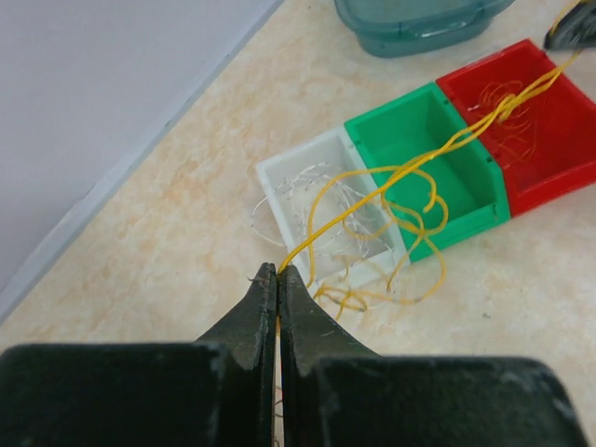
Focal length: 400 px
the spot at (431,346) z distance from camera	18 inches
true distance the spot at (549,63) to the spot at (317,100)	12 inches
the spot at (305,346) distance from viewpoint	3 inches
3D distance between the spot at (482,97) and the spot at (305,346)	21 inches
